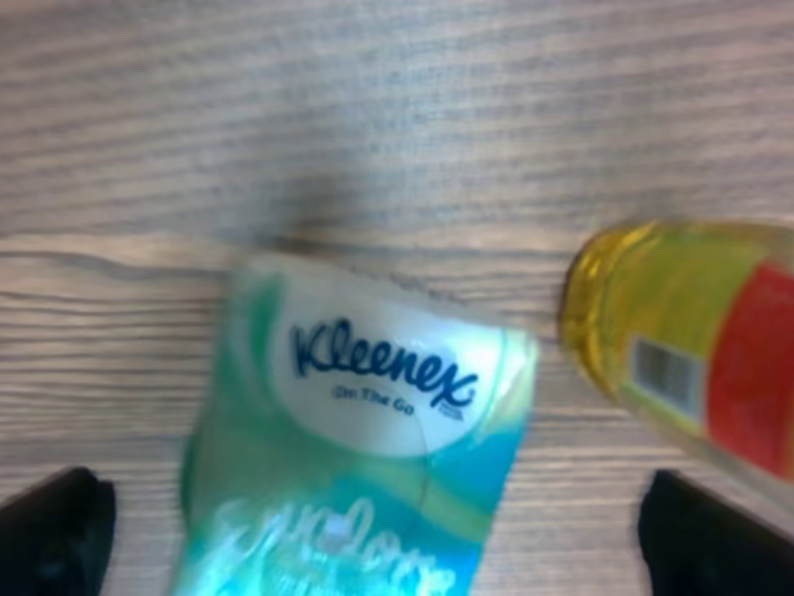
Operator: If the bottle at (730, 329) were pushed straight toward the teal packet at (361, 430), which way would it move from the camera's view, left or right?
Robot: left
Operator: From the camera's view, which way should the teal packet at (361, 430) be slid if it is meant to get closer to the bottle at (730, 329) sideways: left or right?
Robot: right
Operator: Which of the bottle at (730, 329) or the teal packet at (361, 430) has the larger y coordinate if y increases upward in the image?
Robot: the bottle
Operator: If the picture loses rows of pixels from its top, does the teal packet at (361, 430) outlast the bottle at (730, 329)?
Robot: yes
